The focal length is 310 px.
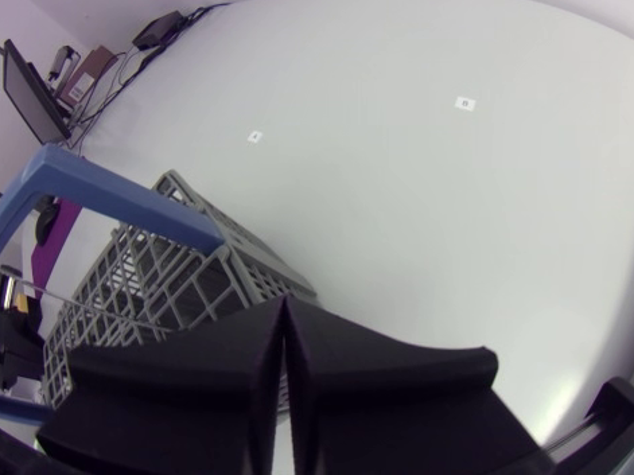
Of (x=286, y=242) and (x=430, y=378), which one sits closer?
(x=430, y=378)

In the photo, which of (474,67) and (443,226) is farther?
(474,67)

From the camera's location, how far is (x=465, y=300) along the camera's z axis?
0.633 ft

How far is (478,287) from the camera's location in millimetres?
192

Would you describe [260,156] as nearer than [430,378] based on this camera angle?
No

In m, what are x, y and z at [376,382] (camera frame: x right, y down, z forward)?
(0.009, 0.021, 0.040)

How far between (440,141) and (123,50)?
1.971 meters

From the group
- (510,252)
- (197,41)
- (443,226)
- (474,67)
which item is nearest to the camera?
(510,252)

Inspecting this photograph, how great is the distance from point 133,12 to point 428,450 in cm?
148.9

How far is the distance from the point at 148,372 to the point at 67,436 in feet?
0.060

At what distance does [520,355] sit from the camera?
0.530ft

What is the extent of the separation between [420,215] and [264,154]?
183mm

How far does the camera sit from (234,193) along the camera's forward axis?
1.046ft

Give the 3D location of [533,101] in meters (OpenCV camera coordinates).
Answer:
(0.209, -0.123, 0.214)

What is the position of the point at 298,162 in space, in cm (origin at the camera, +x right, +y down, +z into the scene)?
(-1.8, -7.5, 29.8)

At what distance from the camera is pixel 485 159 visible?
220 mm

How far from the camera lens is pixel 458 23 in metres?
0.283

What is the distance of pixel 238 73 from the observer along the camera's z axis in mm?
421

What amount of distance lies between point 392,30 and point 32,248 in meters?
1.043

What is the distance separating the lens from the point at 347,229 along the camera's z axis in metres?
0.250

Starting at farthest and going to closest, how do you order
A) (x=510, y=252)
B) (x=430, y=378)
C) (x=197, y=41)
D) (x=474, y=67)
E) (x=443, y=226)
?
1. (x=197, y=41)
2. (x=474, y=67)
3. (x=443, y=226)
4. (x=510, y=252)
5. (x=430, y=378)

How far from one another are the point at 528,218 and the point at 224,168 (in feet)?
1.037

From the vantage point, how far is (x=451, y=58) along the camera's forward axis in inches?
10.57
